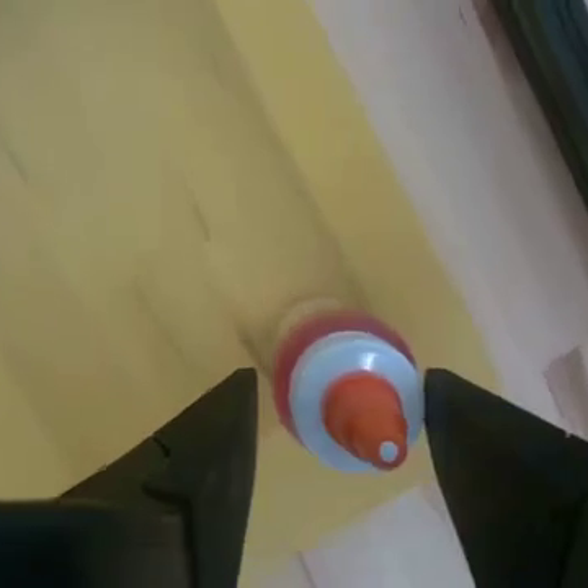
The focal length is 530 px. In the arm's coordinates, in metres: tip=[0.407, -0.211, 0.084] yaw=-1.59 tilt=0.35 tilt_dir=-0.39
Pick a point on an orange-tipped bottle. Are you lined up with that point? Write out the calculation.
Orange-tipped bottle: pixel (348, 400)
Where the gripper would land: (342, 386)
Gap right in the picture ~ 0.000 m
Gap up in the picture ~ -0.001 m
Picture right, in the arm's axes = (cos(yaw), sin(yaw)) = (cos(-1.59), sin(-1.59)) = (-0.019, -1.000)
Picture up, in the arm's axes = (-sin(yaw), cos(yaw)) = (1.000, -0.019)
Move = gap right * picture right + gap up * picture up = 0.000 * (-0.019, -1.000) + (-0.001) * (1.000, -0.019) = (-0.001, 0.000) m
New position = tip + move = (0.407, -0.211) + (-0.001, 0.000) = (0.406, -0.211) m
Distance to move = sqrt((-0.001)**2 + 0.000**2) = 0.001 m
Lined up (within 0.02 m)? 0.001 < 0.02, so yes
